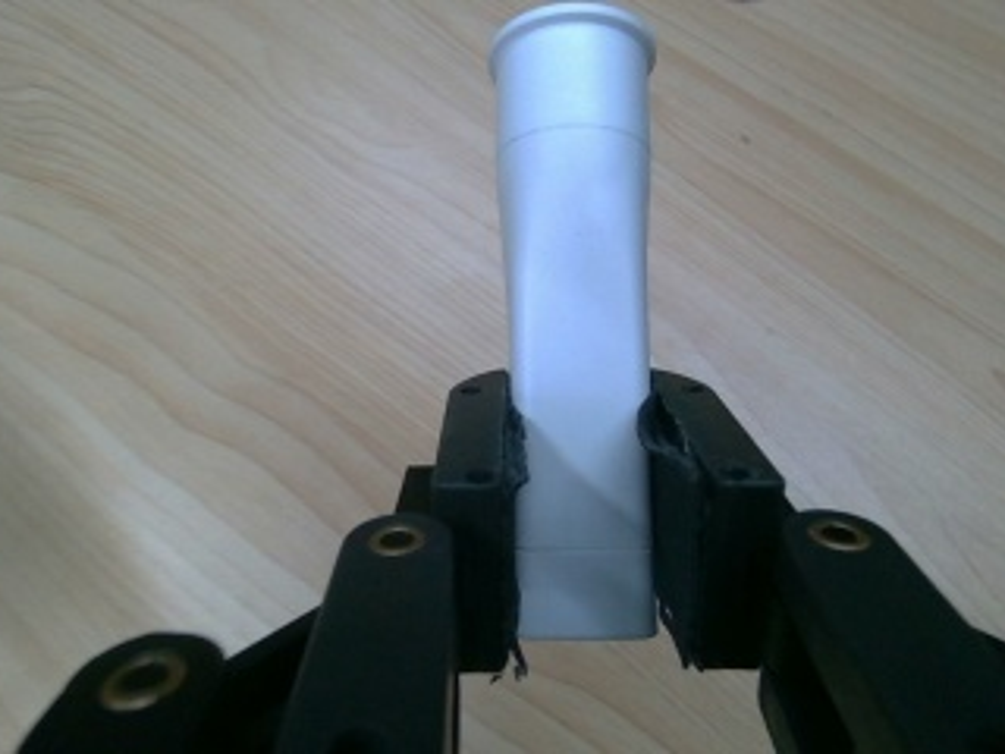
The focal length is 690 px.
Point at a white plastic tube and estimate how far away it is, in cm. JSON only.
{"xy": [548, 205], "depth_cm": 8.6}
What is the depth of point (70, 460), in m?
0.215
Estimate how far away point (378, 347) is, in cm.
22.9
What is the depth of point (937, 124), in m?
0.261
